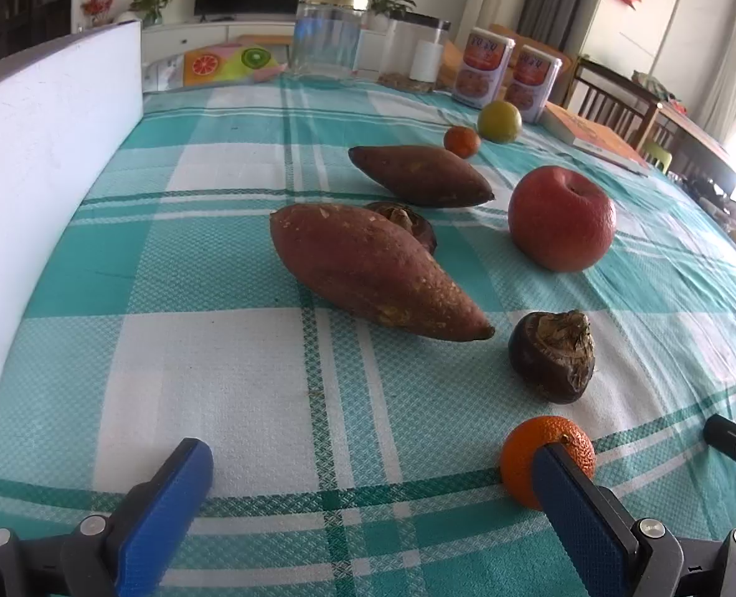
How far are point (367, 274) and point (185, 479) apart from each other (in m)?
0.09

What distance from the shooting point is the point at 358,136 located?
309 mm

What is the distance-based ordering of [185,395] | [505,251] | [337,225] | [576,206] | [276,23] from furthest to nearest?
[276,23] → [505,251] → [576,206] → [337,225] → [185,395]

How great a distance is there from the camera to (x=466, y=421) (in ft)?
0.44

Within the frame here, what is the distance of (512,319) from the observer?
0.18 m

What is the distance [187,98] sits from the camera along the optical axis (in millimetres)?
338

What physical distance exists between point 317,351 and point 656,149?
8.001ft

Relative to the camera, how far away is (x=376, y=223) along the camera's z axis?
14.3cm

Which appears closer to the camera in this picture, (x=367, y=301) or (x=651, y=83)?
(x=367, y=301)

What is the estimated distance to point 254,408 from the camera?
123mm

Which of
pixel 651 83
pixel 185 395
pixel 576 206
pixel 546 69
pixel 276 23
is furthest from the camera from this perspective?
pixel 276 23

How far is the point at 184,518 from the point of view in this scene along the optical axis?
0.260 ft

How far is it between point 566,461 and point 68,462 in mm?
157

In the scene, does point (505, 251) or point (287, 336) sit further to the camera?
point (505, 251)

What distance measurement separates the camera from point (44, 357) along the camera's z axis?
0.375 feet

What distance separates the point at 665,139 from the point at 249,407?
3.37 m

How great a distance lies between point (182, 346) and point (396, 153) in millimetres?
165

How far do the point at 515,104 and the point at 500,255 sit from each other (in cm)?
41.8

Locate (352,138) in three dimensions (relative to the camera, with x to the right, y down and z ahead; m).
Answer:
(-0.013, -0.135, 0.304)

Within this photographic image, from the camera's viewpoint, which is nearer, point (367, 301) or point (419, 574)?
point (419, 574)

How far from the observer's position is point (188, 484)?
0.09 metres

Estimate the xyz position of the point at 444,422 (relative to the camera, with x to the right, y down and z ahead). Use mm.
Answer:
(28, 45, 134)

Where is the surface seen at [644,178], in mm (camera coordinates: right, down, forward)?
(477, -222, 520)
